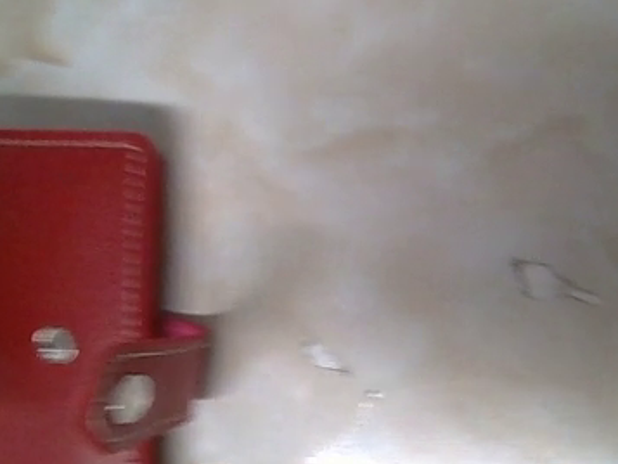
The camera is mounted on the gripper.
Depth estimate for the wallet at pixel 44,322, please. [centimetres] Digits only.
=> 17.4
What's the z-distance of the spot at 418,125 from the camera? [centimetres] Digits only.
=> 13.6
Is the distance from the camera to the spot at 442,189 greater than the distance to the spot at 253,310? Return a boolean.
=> False
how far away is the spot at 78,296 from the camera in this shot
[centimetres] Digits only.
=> 16.7
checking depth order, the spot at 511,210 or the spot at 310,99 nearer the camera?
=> spot at 511,210
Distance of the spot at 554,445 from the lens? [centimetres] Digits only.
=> 12.4
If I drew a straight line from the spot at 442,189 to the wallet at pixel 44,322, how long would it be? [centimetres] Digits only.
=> 10.4
